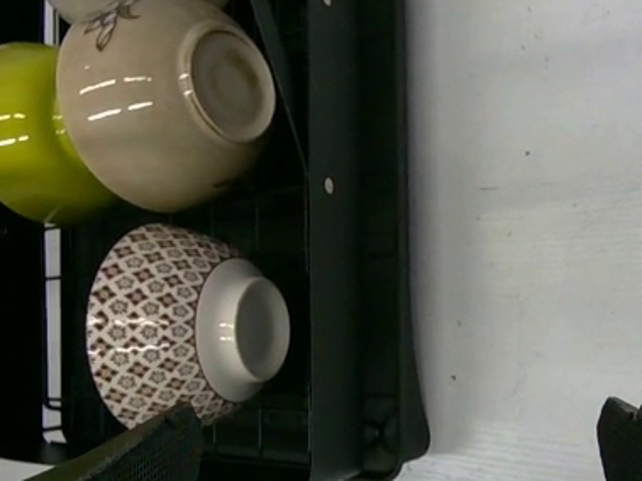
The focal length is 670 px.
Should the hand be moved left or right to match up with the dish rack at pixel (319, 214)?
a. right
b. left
b
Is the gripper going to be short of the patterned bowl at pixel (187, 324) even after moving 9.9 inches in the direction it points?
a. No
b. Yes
a
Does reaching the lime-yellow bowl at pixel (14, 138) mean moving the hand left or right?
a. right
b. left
b
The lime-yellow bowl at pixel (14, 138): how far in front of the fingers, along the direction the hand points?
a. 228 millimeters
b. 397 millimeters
a
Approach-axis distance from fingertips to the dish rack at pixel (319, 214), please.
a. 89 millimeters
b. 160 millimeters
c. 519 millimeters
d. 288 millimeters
b
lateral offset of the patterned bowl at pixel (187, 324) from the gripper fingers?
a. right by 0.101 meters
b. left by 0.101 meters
b
